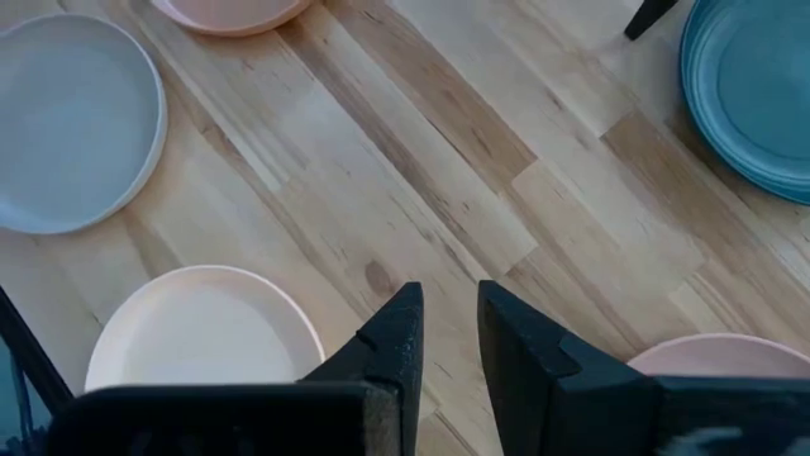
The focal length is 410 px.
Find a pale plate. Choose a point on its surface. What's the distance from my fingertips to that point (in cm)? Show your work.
Where the fingertips would meet: at (451, 298), depth: about 10.9 cm
Pale plate: at (209, 328), depth: about 32.3 cm
Ahead = object depth - fingertip depth = 32.3 - 10.9 = 21.4 cm
Right of the fingertips: about -17.1 cm
Down from the fingertips: about 6.0 cm
Straight-line distance = sqrt(ahead^2 + right^2 + down^2) = sqrt(21.4^2 + (-17.1)^2 + 6.0^2) = 28.0 cm
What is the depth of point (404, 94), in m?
0.33
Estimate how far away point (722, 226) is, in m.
0.30
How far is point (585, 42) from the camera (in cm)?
32.2
